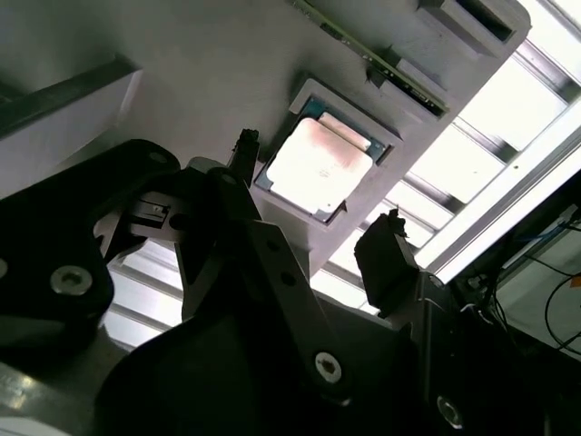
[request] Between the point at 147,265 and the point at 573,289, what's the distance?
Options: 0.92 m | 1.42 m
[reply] 1.42 m
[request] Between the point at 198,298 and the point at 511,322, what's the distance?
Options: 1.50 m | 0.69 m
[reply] 1.50 m
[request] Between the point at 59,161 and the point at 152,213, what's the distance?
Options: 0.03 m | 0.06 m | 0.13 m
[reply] 0.06 m
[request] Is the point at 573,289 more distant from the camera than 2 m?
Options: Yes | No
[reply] No
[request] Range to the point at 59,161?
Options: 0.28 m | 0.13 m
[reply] 0.13 m
